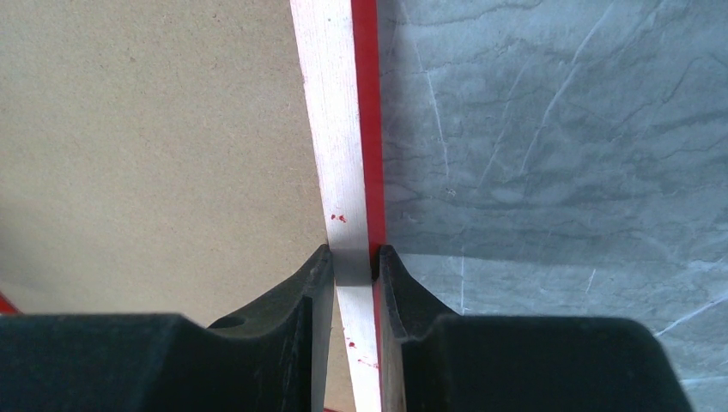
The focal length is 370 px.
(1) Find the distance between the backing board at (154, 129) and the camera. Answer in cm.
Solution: Depth: 15.3 centimeters.
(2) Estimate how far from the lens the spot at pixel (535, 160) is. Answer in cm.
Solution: Looks like 11.4 centimeters.
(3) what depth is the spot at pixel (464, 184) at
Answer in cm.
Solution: Approximately 12.7 centimeters.
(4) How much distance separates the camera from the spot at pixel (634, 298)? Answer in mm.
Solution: The camera is 135 millimeters from the spot at pixel (634, 298).
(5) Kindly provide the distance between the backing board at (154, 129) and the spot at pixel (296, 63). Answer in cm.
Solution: About 7.5 centimeters, straight-line.
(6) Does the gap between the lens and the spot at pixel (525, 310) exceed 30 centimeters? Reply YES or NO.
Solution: NO
